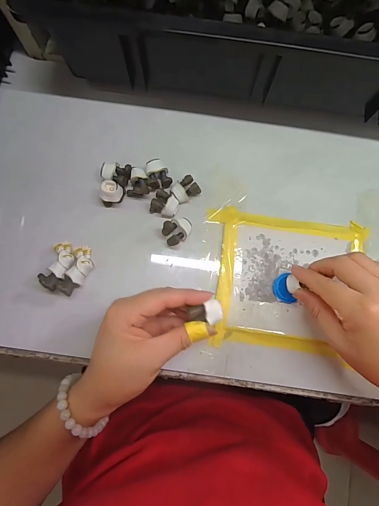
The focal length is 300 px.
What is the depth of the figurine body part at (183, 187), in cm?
32.0
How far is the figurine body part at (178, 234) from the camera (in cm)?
31.1
